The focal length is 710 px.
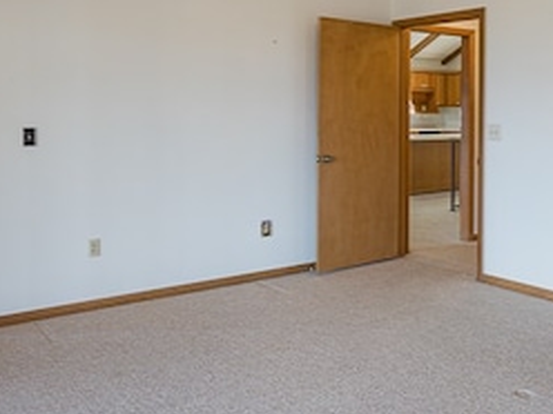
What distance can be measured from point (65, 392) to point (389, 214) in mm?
3101

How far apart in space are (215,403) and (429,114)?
9022 millimetres

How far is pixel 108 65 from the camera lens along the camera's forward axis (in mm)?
4390

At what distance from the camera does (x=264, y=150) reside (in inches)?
199

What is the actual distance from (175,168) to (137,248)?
57 cm

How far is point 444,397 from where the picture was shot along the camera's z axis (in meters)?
3.05

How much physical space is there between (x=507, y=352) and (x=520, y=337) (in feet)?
0.91

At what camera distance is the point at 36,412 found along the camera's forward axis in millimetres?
3049

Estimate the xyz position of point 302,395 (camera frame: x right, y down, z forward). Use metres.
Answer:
(0.12, 0.80, 3.14)

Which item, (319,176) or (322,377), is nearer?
(322,377)

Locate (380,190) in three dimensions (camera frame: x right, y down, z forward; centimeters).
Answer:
(83, -14, 555)

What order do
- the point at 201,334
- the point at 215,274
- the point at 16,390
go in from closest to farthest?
the point at 16,390 → the point at 201,334 → the point at 215,274

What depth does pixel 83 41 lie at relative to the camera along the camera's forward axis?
14.1 ft

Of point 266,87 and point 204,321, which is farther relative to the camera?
point 266,87

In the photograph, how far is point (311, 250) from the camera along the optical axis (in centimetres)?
538

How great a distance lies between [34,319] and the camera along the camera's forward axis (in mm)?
4324

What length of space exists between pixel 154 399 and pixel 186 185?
1892 millimetres

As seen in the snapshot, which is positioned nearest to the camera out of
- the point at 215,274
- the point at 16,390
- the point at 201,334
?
the point at 16,390

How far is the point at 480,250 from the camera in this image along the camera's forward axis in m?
4.92

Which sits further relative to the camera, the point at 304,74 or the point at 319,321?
the point at 304,74

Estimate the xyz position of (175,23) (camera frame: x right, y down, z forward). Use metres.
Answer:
(-0.65, -1.21, 4.58)

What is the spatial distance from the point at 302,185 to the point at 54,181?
5.84 feet

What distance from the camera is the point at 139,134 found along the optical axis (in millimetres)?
4552
